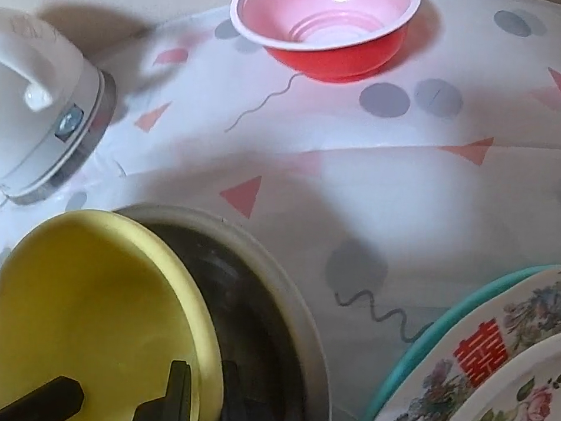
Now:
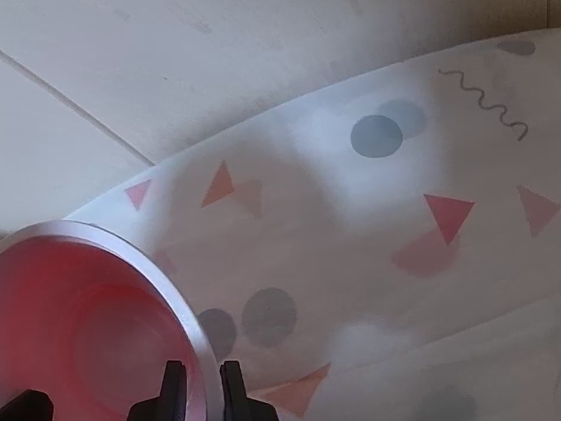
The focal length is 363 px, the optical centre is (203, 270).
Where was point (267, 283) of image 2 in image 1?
[436, 76]
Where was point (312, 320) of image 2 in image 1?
[476, 107]
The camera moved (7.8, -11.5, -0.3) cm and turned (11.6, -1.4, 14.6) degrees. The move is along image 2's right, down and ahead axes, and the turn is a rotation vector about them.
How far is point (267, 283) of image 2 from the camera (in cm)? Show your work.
Same point in image 1: (436, 76)
Lens distortion: too large to triangulate
Estimated depth ~ 17.5 cm
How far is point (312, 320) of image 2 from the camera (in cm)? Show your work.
Same point in image 1: (476, 107)
Lens distortion: too large to triangulate
Estimated depth ~ 15.6 cm
